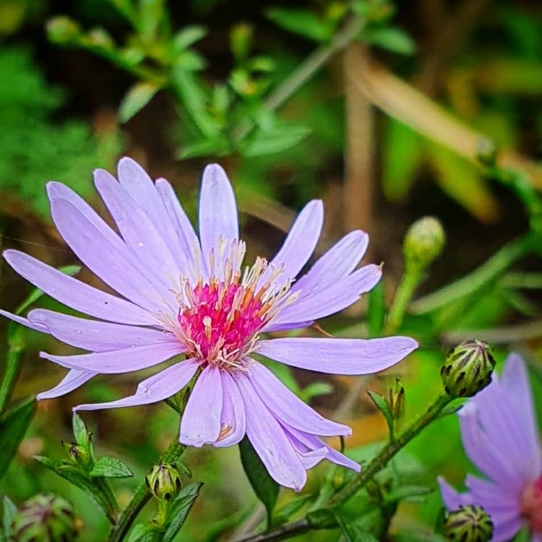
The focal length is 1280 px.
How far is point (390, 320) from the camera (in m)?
0.115
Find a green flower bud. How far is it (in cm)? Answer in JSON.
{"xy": [467, 368], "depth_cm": 8.5}
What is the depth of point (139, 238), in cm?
9.3
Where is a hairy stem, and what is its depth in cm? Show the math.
Pixel: (390, 452)
Edge pixels: (328, 505), (449, 397)
Size in the image = sqrt((449 - 328)^2 + (505 - 397)^2) = 162 px
Actual size: about 1.1 cm
Distance = focal length * actual size / size in the image = 1280 * 1.1 / 162 = 8.7 cm
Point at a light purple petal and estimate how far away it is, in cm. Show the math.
Pixel: (339, 353)
Edge pixels: (256, 353), (417, 347)
Size in the image = sqrt((417 - 256)^2 + (353 - 347)^2) = 161 px
Actual size: about 1.1 cm
Distance = focal length * actual size / size in the image = 1280 * 1.1 / 161 = 8.7 cm
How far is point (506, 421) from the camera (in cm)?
11.0
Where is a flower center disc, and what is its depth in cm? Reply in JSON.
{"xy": [230, 310], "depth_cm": 9.6}
